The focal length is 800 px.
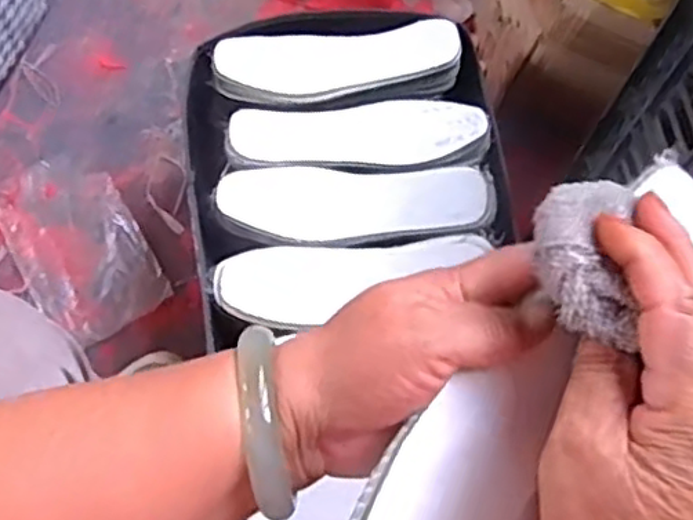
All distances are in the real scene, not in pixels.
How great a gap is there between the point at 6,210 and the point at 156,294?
0.194 m

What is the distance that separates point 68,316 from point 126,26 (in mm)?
372

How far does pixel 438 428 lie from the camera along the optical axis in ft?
1.031

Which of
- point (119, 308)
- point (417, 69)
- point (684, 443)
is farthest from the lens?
point (119, 308)

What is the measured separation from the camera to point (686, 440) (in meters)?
0.255

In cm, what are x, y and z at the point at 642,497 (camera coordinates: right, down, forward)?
(9.3, 7.4, 25.5)

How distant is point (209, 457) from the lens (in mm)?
299

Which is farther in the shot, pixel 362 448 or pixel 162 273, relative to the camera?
pixel 162 273

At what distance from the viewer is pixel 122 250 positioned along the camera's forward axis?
2.836 ft

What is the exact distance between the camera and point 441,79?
772 millimetres

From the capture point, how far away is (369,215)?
69.5cm

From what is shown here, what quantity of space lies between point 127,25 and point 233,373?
77.8cm

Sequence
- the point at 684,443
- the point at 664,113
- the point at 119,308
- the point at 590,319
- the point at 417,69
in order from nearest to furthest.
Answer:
the point at 684,443, the point at 590,319, the point at 664,113, the point at 417,69, the point at 119,308

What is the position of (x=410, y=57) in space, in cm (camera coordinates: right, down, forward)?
(6.2, -19.6, 75.8)

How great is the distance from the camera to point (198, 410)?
305 millimetres

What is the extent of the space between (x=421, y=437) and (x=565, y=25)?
52.4 centimetres

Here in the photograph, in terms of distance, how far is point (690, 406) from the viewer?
258 millimetres

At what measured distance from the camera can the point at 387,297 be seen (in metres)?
0.309

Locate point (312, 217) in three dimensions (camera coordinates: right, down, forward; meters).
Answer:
(-0.029, -0.038, 0.692)

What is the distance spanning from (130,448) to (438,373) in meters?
0.114

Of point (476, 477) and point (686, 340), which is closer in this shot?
point (686, 340)

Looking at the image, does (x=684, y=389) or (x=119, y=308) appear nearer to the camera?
(x=684, y=389)

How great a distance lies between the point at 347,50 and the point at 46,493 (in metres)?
0.570
